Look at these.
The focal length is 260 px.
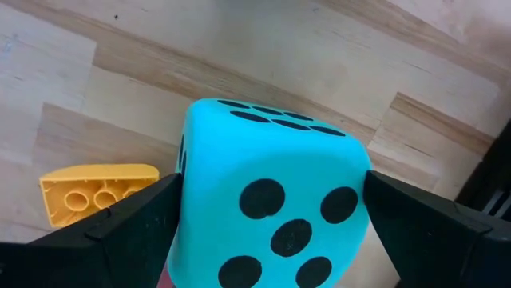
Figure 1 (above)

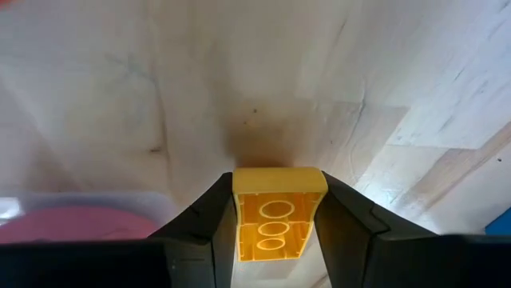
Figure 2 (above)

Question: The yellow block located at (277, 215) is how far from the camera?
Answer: 3.8 in.

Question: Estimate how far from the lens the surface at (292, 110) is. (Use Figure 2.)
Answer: Around 3.7 in.

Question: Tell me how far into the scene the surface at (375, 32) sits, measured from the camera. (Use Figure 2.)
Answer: Maybe 2.9 in.

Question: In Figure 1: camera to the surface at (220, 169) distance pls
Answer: About 3.4 in from the camera.

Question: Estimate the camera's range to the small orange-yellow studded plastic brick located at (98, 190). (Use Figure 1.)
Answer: It's 5.5 in away.

